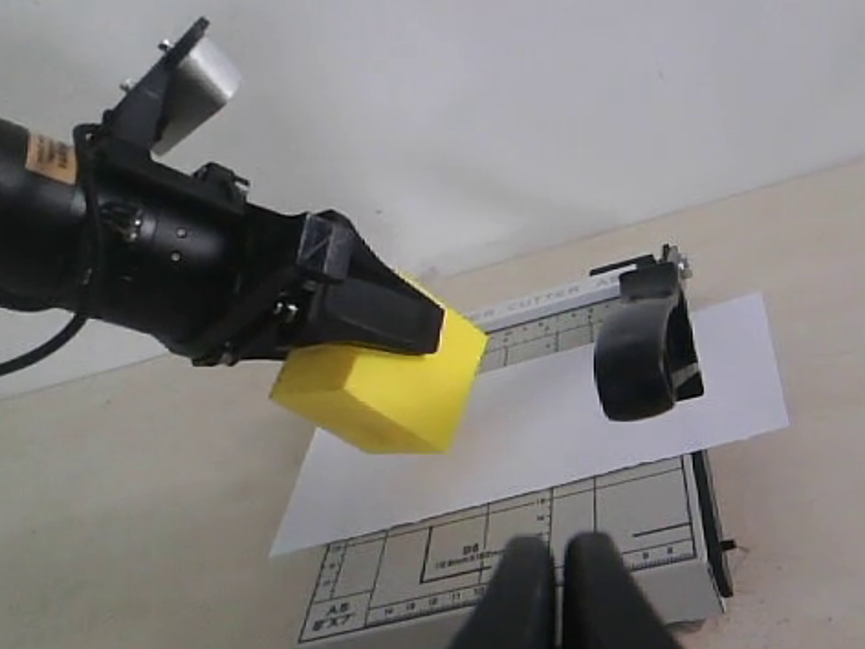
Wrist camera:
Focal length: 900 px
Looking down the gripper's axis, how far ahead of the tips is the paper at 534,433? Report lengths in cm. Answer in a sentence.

Counting only the direction the gripper points, the paper at 534,433 is ahead of the jaw tips by 29.7 centimeters.

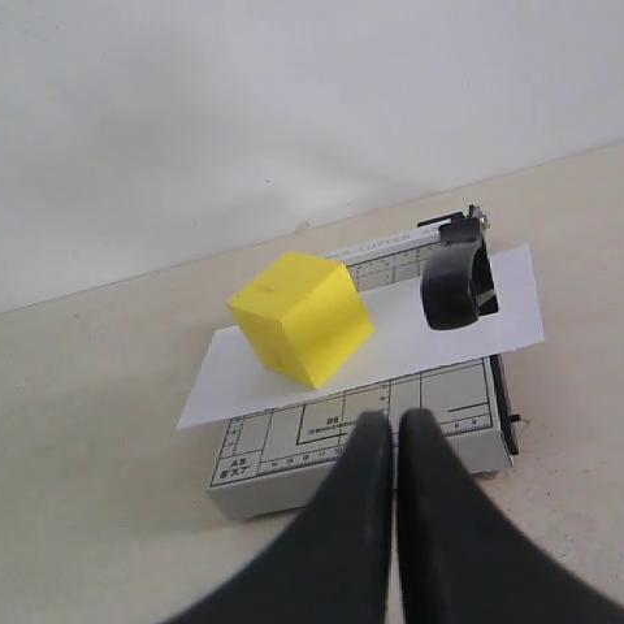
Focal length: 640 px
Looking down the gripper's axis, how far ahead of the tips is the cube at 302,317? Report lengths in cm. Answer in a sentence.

Counting only the direction the gripper points, the cube at 302,317 is ahead of the jaw tips by 26.1 centimeters.

